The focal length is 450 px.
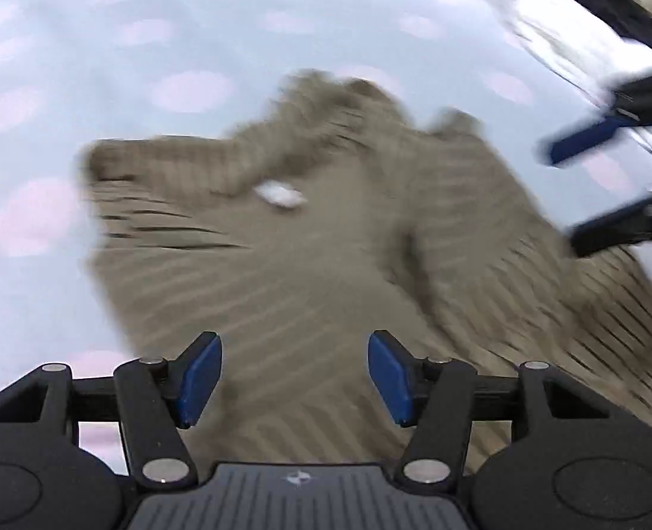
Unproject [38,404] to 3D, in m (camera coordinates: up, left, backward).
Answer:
(-0.030, 0.059, -0.076)

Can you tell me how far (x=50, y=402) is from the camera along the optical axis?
0.236 feet

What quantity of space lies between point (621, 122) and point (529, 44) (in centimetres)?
45.3

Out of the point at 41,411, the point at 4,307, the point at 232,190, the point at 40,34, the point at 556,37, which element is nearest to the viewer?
the point at 41,411

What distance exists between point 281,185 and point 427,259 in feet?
0.397

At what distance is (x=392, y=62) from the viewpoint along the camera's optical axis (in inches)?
17.88

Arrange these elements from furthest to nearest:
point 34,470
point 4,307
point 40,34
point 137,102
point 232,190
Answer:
point 40,34, point 137,102, point 232,190, point 4,307, point 34,470

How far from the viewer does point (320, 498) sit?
0.057m

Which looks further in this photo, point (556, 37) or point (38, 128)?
point (556, 37)

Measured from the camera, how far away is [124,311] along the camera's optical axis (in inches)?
8.46

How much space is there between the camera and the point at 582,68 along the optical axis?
515 millimetres

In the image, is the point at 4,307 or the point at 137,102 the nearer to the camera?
the point at 4,307

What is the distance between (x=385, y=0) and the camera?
56.9 cm

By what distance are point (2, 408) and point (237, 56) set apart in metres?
0.425

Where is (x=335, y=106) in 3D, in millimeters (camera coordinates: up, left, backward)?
(128, -8, -349)

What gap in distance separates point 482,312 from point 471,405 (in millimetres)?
166

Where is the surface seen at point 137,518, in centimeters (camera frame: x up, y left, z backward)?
(-3.5, 2.5, -5.0)

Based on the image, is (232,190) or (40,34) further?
(40,34)

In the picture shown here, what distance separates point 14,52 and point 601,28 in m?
0.833

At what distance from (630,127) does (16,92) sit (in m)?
0.511

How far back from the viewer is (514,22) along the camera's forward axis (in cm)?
60.3

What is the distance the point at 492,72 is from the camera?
48.9 cm

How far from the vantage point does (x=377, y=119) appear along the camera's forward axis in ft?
1.153
